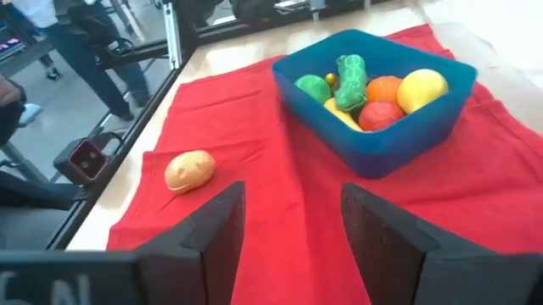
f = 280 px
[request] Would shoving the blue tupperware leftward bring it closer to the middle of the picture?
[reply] yes
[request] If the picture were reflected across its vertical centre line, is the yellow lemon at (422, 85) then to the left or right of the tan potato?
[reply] left
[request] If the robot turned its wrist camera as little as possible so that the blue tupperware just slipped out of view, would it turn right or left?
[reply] left
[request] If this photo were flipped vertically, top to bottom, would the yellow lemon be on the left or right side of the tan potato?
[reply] right
